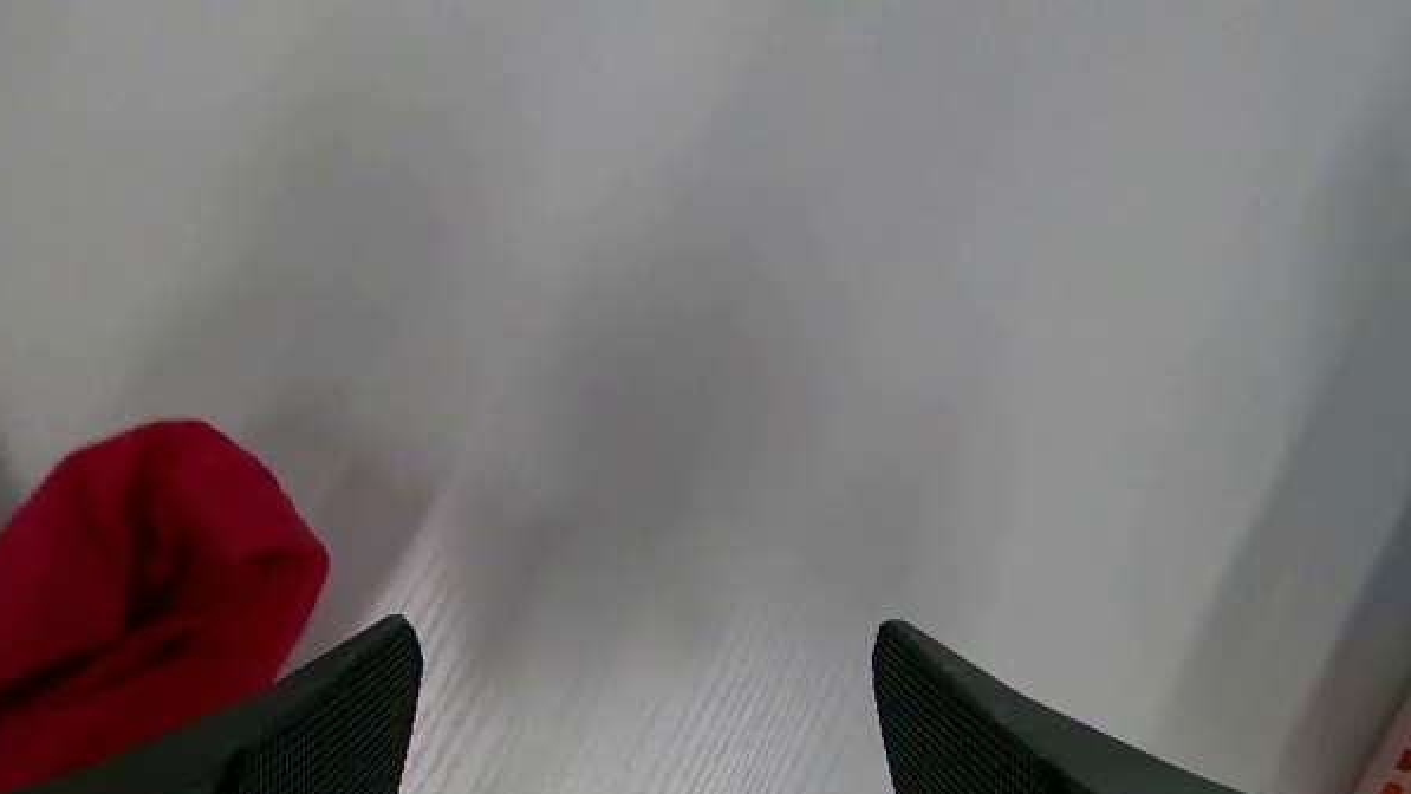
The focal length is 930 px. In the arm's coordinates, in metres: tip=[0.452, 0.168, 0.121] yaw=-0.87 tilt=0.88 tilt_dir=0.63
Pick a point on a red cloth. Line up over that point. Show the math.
Red cloth: at (147, 591)
Spot straight below the gripper: (616, 593)
Offset right in the image ≈ -0.093 m
Offset up in the image ≈ 0.005 m
Image right, in the arm's axes = (cos(yaw), sin(yaw)) = (cos(-0.87), sin(-0.87)) = (0.645, -0.764)
Image up, in the arm's axes = (-sin(yaw), cos(yaw)) = (0.764, 0.645)
Move = offset right · image right + offset up · image up = -0.093 · (0.645, -0.764) + 0.005 · (0.764, 0.645) = (-0.056, 0.074) m
New position = tip + move = (0.452, 0.168) + (-0.056, 0.074) = (0.396, 0.242) m
Distance to move = √((-0.056)² + 0.074²) = 0.093 m
Lined up before the move (within 0.02 m)? 0.093 ≥ 0.02, so no
